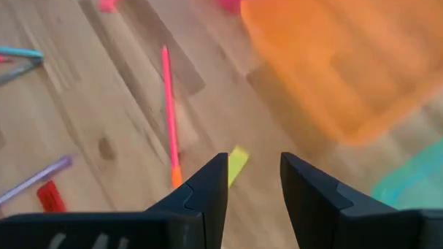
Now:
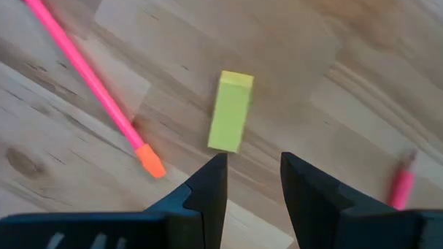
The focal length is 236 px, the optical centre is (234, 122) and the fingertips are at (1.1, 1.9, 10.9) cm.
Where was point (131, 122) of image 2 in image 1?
[178, 152]
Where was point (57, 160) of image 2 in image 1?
[125, 155]
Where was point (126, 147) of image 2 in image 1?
[167, 164]
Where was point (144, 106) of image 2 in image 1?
[189, 147]
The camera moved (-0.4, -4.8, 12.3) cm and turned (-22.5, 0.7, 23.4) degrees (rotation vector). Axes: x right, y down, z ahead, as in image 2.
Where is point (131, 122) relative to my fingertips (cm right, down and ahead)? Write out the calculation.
Same point in image 1: (178, 152)
Lens distortion: small
With the camera's turn undone = (178, 152) rotated by (22.5, -0.7, -23.4) degrees = (172, 81)
Disparity in x = 172 - 131 = 41 px
Pixels from centre = 172 - 234 = -62 px
Depth = (focal length * move right - pixels from centre * move ahead) / disparity = (236 * (-0.4) - (-62) * 12.3) / 41 = (-94.4 - (-762.6)) / 41 = 668.2 / 41 = 16.3 cm
Right of the camera = (x - centre x) * depth / focal length = (131 - 234) * 16.3 / 236 = -7.1 cm
Down from the camera = (y - centre y) * depth / focal length = (122 - 122) * 16.3 / 236 = 0.0 cm
From the fingertips = (right, down, depth) - fingertips = (-7.1, 0.0, 16.3) - (1.1, 1.9, 10.9) = (-8.2, -1.9, 5.4) cm
Would the fingertips close on that exact spot? no
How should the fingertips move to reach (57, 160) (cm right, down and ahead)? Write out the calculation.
Same point in image 1: (125, 155)
Lens distortion: small
With the camera's turn undone = (125, 155) rotated by (22.5, -0.7, -23.4) degrees = (126, 105)
Disparity in x = 126 - 57 = 69 px
Pixels from centre = 126 - 234 = -108 px
Depth = (focal length * move right - pixels from centre * move ahead) / disparity = (236 * (-0.4) - (-108) * 12.3) / 69 = (-94.4 - (-1328.4)) / 69 = 1234 / 69 = 17.9 cm
Right of the camera: about -13.6 cm
Down from the camera: about 3.0 cm
From the fingertips = (right, down, depth) - fingertips = (-13.6, 3.0, 17.9) - (1.1, 1.9, 10.9) = (-14.7, 1.1, 7.0) cm
Would the fingertips close on that exact spot? no
